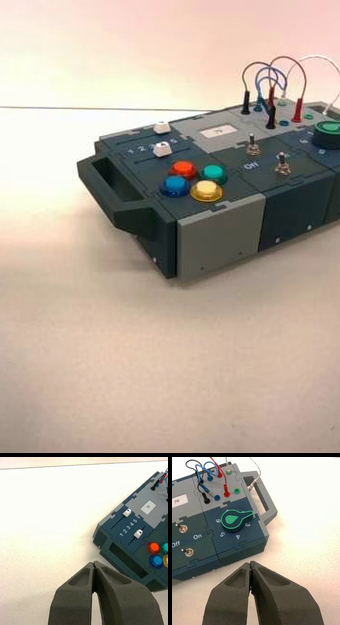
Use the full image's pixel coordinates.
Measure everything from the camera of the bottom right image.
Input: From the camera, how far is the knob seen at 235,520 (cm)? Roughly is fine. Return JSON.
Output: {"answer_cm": 31}
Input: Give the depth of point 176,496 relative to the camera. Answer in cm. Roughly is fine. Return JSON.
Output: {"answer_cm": 35}
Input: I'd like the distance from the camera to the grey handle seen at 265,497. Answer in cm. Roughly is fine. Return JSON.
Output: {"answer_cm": 35}
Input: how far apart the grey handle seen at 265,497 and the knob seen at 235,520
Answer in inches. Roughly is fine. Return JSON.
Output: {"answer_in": 4}
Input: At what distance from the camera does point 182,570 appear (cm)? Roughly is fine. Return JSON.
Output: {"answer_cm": 30}
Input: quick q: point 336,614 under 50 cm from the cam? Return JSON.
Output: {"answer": true}
